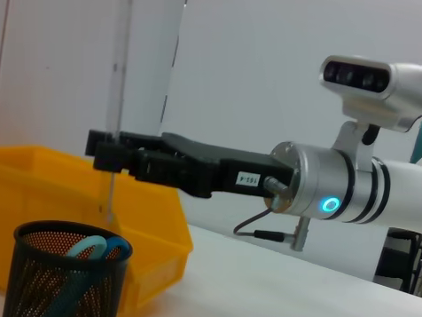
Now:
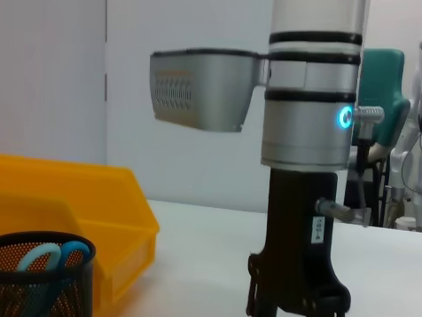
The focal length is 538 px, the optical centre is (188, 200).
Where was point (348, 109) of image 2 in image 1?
moved
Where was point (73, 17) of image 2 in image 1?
[148, 35]
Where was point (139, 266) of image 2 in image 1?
[167, 281]
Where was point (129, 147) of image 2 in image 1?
hidden
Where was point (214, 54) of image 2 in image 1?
moved
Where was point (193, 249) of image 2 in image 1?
[221, 277]
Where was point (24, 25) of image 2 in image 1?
[102, 34]
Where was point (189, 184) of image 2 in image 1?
[226, 214]
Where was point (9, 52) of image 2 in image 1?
[84, 56]
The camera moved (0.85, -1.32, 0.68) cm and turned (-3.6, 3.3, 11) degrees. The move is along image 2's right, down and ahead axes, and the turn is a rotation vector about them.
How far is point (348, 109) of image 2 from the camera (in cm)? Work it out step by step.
Match in image 1: it moved, so can't triangulate
Estimated depth ≈ 29.5 cm
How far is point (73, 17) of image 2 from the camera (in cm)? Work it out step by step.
Match in image 1: (148, 35)
Lens distortion: small
Corrected for the turn = (148, 35) rotated by (3.6, -3.3, -11) degrees = (81, 10)
Disparity in x = 81 - 73 = 8 px, too small to triangulate
Estimated depth ≈ 76.7 cm
